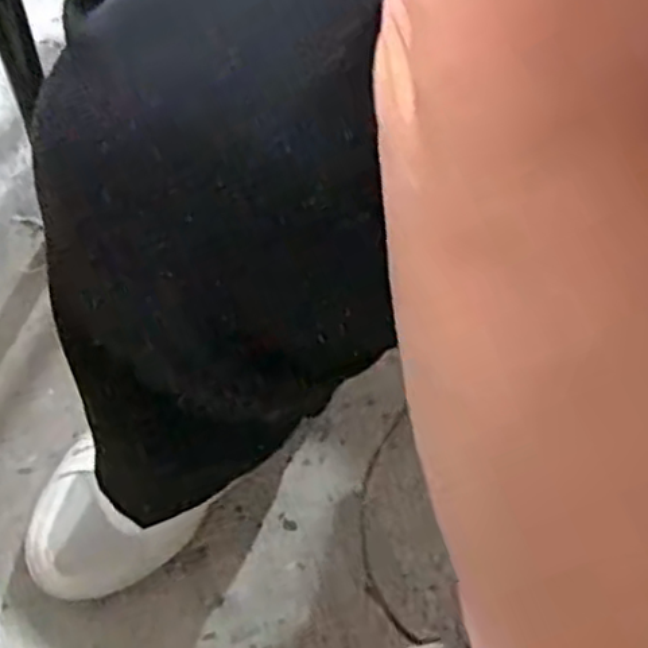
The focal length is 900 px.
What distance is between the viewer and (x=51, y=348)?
685 mm

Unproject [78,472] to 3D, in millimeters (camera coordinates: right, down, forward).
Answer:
(-169, 102, 613)

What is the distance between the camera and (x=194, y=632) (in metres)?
0.65

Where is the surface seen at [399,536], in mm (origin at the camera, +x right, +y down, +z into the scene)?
(54, 156, 678)

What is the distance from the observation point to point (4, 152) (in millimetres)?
738

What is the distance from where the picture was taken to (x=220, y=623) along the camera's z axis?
2.132 ft

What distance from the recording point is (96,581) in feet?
2.00

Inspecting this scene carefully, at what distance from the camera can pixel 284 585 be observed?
2.172ft

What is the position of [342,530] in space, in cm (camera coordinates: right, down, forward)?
(1.3, 15.2, 67.6)

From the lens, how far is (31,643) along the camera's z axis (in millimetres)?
623

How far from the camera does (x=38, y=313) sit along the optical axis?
0.69 meters

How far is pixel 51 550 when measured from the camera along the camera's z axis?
23.24 inches
